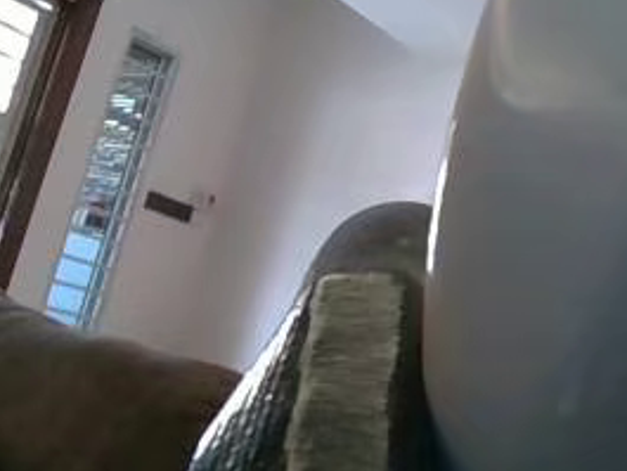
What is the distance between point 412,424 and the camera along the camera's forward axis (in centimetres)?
6.0

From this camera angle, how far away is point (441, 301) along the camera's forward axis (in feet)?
0.202

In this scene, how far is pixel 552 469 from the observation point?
2.30 inches

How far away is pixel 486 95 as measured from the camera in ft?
0.199

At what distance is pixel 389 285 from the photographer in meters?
0.069

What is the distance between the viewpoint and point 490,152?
0.059 metres

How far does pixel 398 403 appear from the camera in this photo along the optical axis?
2.39 inches

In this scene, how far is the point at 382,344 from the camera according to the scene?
0.064 meters

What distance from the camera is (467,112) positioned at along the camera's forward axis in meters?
0.062
